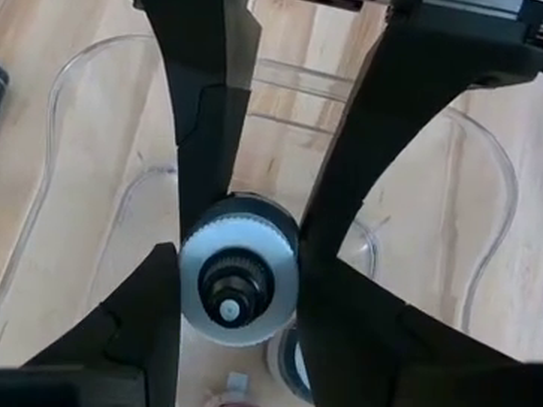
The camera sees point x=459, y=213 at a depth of 29 centimeters.
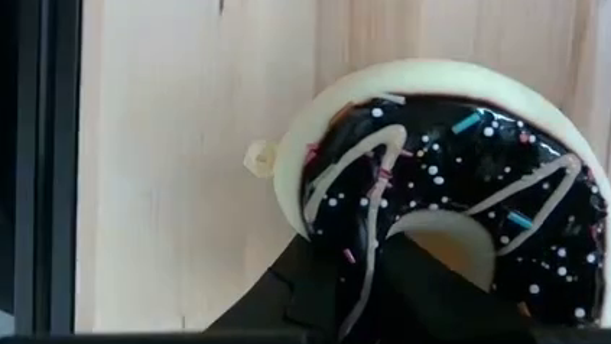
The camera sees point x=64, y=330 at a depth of 14 centimeters.
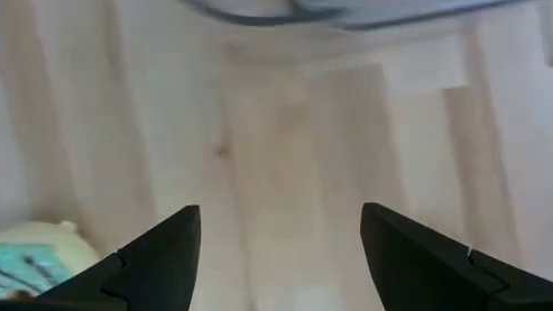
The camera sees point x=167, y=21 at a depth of 19 centimeters.
